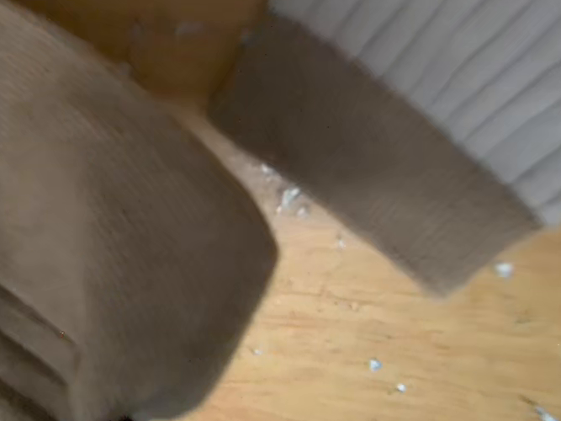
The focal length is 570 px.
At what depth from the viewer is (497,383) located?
0.575ft

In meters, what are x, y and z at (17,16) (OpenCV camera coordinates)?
(-0.052, -0.037, 0.104)

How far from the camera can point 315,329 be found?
16.2cm

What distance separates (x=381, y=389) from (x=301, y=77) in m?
0.085

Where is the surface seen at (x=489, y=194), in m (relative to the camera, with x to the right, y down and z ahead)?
(0.041, -0.004, 0.145)

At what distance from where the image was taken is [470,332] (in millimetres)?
167

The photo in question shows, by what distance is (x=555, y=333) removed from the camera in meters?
0.169

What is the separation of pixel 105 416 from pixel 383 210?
7.6cm

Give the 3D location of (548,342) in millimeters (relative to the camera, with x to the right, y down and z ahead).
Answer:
(58, 27, 170)

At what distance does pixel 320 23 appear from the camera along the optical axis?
0.403 feet

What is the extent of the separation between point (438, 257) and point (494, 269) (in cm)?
1.6

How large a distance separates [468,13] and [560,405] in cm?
10.0

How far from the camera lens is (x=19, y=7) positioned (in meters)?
0.105

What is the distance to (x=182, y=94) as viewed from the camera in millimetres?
127

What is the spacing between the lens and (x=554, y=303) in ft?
0.539

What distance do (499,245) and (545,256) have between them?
0.013 meters

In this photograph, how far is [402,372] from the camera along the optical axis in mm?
171

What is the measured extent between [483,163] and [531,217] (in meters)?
0.016
